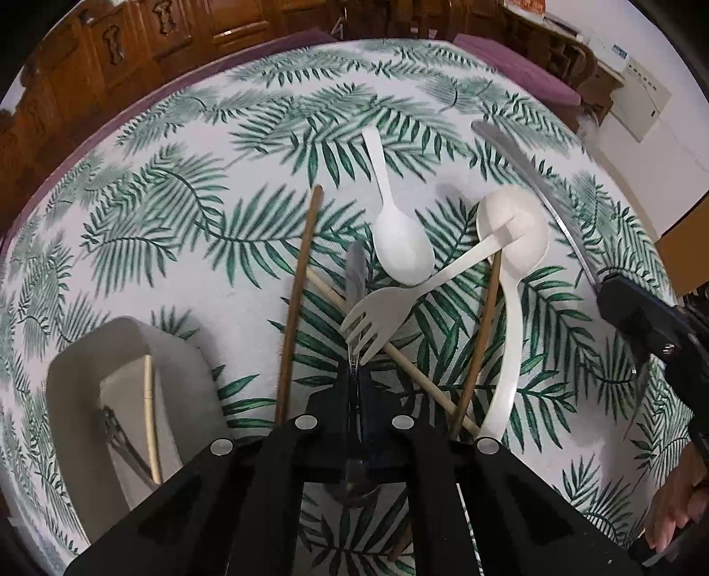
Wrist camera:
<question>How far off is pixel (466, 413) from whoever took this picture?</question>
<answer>13.0 cm</answer>
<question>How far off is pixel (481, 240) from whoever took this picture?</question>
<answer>15.3 cm</answer>
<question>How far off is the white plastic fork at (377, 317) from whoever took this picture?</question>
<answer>14.3 cm</answer>
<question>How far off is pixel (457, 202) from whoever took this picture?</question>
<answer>17.6 cm</answer>
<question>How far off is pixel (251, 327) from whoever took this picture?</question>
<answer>14.8 cm</answer>
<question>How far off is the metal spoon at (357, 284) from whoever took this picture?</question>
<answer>15.1 cm</answer>
